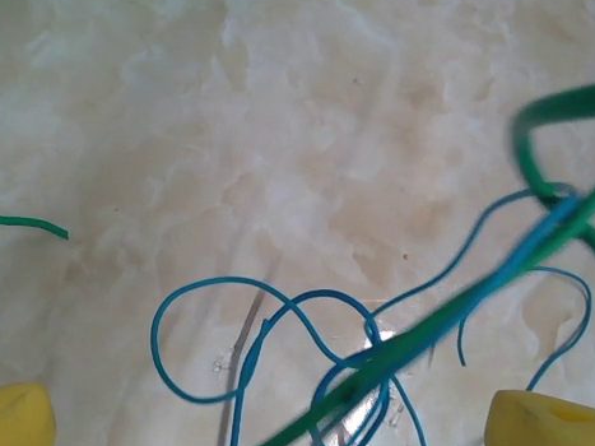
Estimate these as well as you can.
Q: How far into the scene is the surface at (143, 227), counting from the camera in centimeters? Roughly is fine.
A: 20 centimetres
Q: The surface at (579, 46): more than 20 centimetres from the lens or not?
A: Yes
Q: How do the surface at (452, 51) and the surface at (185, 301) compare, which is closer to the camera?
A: The surface at (185, 301)
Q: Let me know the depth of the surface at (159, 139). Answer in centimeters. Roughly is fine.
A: 21 centimetres
